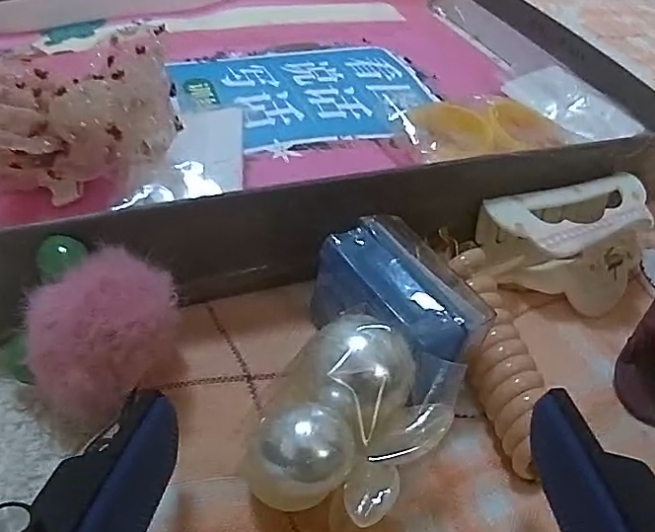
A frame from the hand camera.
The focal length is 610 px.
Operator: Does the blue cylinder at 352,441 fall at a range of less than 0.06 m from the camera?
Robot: I don't see the blue cylinder anywhere in the frame.
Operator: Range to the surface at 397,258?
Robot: The depth is 0.151 m.
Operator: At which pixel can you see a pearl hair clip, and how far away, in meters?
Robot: 327,432, 0.116 m
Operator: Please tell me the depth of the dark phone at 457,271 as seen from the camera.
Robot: I can't spot any dark phone.
